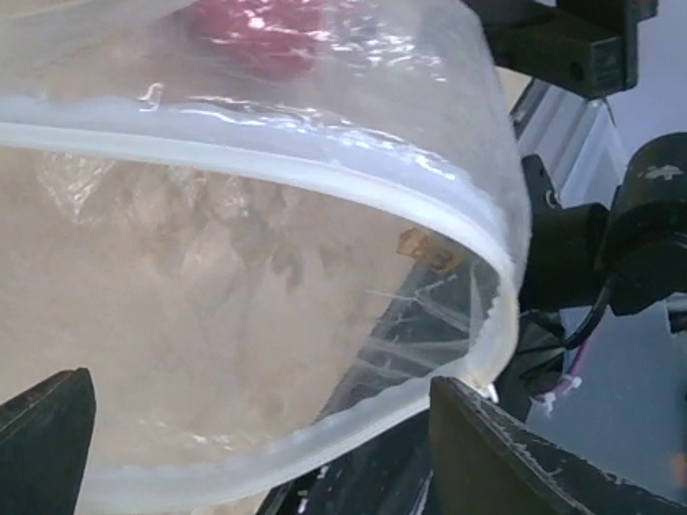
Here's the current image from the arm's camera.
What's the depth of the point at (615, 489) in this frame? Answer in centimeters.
~8.9 centimeters
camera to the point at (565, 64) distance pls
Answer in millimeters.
~260 millimeters
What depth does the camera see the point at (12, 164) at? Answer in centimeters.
~22.5 centimeters
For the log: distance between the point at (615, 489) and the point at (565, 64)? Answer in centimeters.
~20.3 centimeters
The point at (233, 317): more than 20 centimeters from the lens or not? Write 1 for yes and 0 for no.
1
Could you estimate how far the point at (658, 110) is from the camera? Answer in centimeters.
~67.9 centimeters
